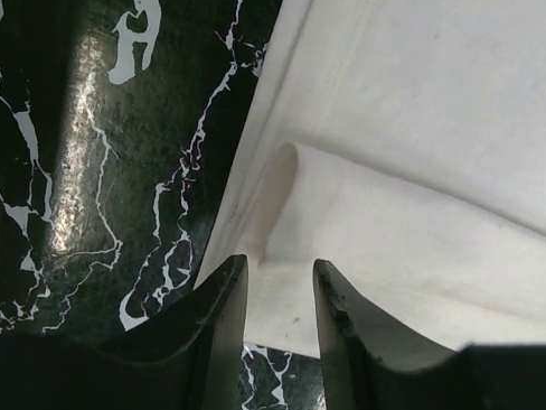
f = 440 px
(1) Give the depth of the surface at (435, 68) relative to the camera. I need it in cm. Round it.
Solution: 16 cm
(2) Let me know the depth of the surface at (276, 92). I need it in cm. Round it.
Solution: 16 cm
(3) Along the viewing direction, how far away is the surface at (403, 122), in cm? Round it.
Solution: 17 cm
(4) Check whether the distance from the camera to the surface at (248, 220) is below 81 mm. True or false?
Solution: false
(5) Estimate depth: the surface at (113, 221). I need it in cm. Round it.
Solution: 17 cm
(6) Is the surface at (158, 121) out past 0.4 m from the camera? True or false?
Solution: false
